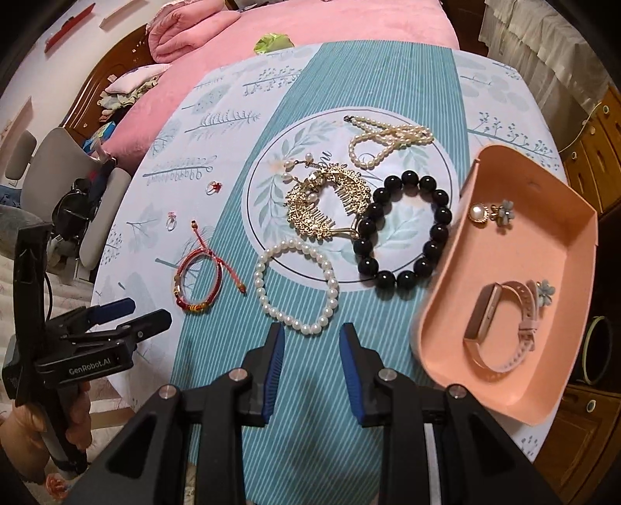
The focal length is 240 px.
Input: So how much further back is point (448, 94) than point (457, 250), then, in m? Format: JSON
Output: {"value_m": 0.038}
